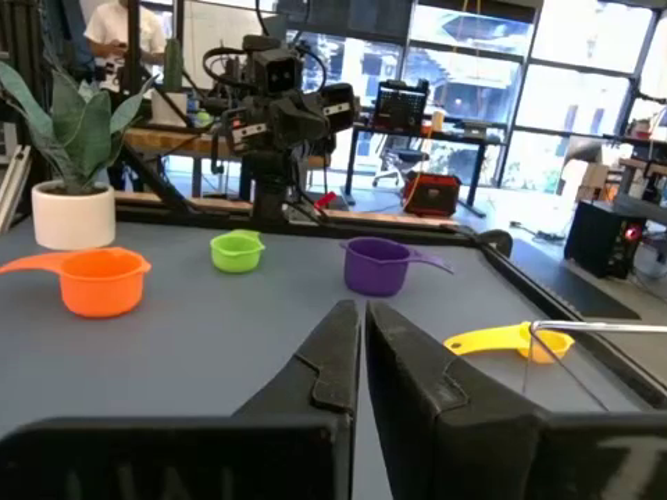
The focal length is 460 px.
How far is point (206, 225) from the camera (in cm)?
72.7
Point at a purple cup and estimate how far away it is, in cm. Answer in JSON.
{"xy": [363, 277], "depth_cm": 55.9}
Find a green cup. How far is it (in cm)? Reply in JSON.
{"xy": [236, 247], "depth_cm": 60.6}
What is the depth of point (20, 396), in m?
0.32
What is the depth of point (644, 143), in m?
3.58
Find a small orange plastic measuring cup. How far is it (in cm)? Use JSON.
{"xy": [97, 290], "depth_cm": 41.7}
